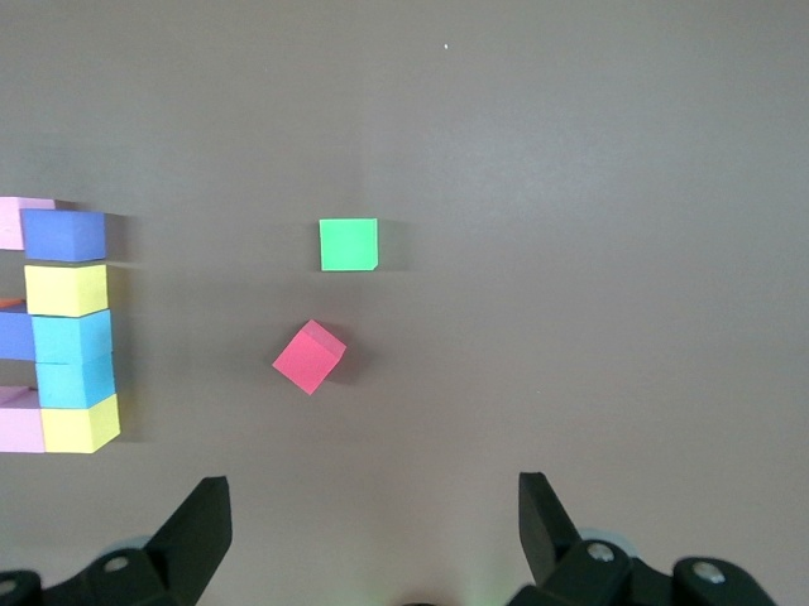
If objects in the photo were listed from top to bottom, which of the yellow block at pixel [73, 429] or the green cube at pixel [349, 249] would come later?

The yellow block.

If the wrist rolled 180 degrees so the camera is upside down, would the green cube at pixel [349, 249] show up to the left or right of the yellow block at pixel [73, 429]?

Left.

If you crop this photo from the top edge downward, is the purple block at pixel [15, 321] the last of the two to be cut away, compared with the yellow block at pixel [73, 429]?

No.

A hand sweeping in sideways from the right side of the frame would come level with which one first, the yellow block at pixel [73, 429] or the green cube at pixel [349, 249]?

The green cube.

